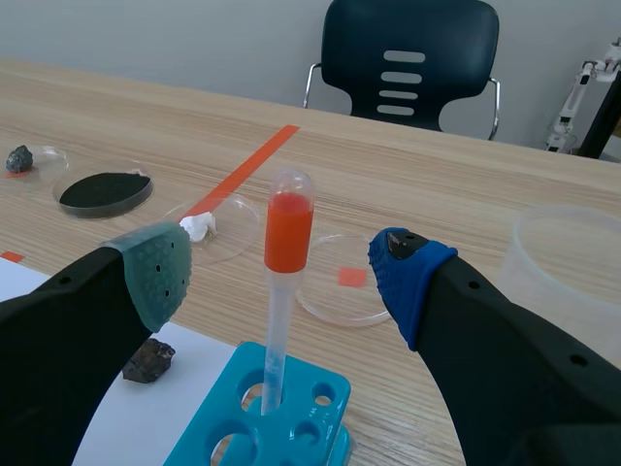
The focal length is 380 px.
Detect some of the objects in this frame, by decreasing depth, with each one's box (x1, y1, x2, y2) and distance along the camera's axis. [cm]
1. dark blue chair: [303, 0, 500, 140]; 101.5 cm
2. clear petri dish: [0, 145, 69, 196]; 41.5 cm
3. clear plastic container: [52, 160, 153, 219]; 39.9 cm
4. gray rock: [6, 145, 33, 173]; 39.1 cm
5. clear petri dish: [52, 160, 153, 219]; 37.8 cm
6. black powder: [59, 173, 152, 217]; 36.8 cm
7. clear petri dish: [164, 194, 260, 265]; 34.7 cm
8. white crumpled tissue: [180, 212, 217, 243]; 31.6 cm
9. clear petri dish: [297, 235, 389, 327]; 28.7 cm
10. dark brown rock: [122, 338, 176, 383]; 21.8 cm
11. clear plastic container: [497, 206, 621, 367]; 21.4 cm
12. white paper sheet: [0, 259, 235, 466]; 20.4 cm
13. blue tube rack: [165, 343, 352, 466]; 13.9 cm
14. plastic pipette: [261, 170, 313, 415]; 9.9 cm

